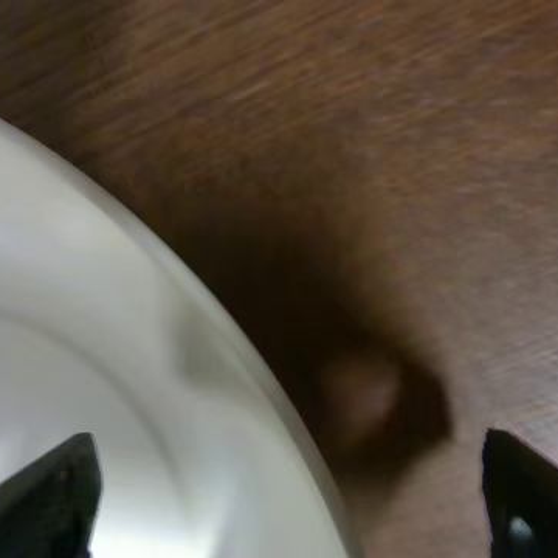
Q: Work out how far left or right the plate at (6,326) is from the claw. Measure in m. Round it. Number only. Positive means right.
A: -0.06
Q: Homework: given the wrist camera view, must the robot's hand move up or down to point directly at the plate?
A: up
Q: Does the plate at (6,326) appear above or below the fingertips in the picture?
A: above
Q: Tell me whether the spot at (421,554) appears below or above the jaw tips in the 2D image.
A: below
